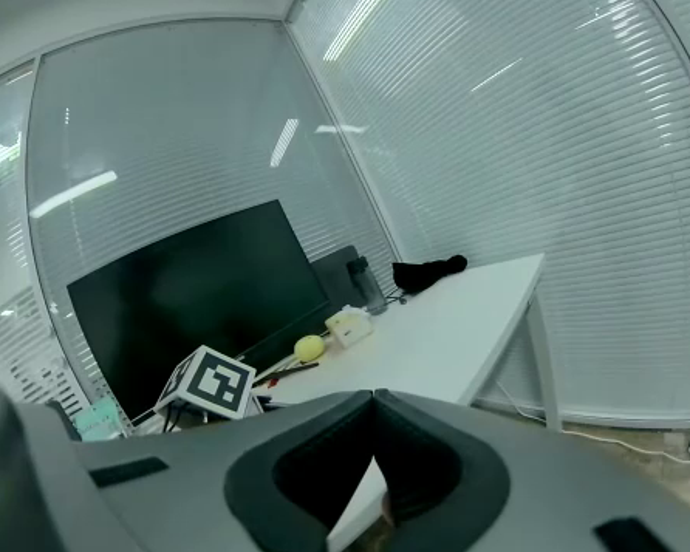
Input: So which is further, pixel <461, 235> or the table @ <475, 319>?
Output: pixel <461, 235>
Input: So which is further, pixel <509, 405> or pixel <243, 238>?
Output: pixel <509, 405>
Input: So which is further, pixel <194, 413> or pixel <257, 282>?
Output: pixel <257, 282>
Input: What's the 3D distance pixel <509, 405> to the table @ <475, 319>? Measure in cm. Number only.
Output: 84.6
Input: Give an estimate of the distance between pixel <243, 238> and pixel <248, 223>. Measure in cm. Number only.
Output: 4.8
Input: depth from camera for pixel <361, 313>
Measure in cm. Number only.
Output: 62.3
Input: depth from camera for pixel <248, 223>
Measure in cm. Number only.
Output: 63.5
